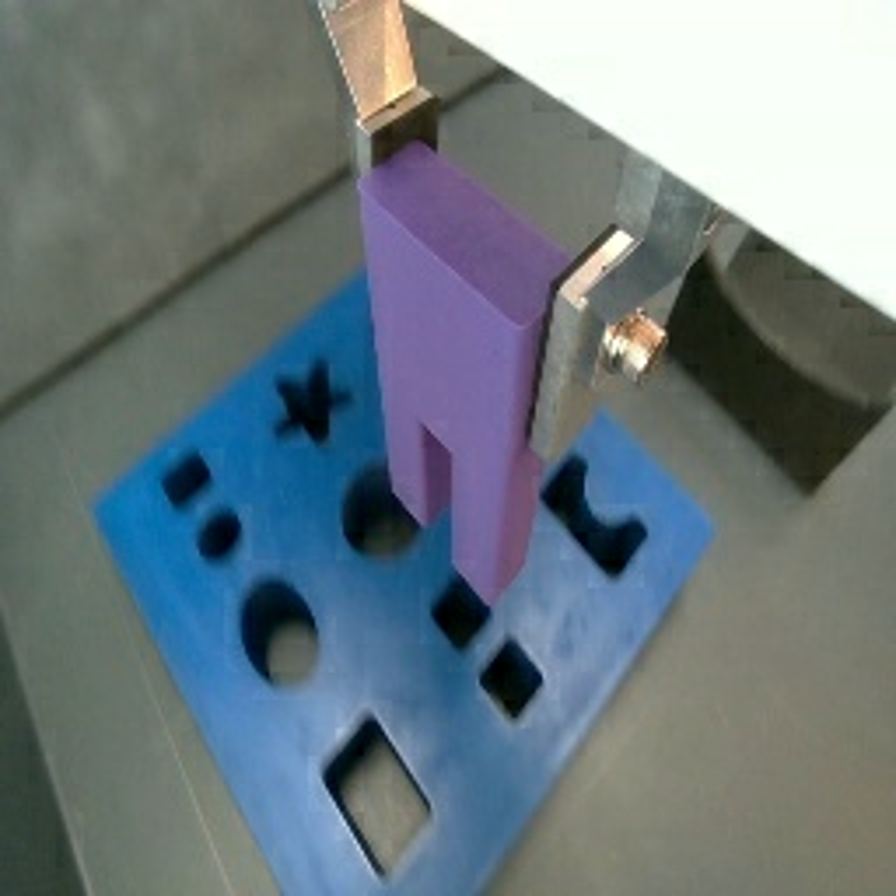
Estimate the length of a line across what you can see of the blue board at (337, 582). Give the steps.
Real size ~ 24.0 cm
Opposite edges: (148, 456), (576, 741)
Size in pixels = sqrt((576 - 148)**2 + (741 - 456)**2) = 514 px
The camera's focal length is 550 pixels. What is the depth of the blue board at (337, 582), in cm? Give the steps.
Depth = focal length * real size / size in pixels = 550 * 24.0 / 514 = 25.7 cm
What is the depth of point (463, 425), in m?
0.15
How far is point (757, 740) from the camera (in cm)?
28.1
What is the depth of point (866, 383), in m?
0.36
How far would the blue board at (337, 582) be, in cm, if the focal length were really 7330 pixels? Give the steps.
Depth = focal length * real size / size in pixels = 7330 * 24.0 / 514 = 342.3 cm
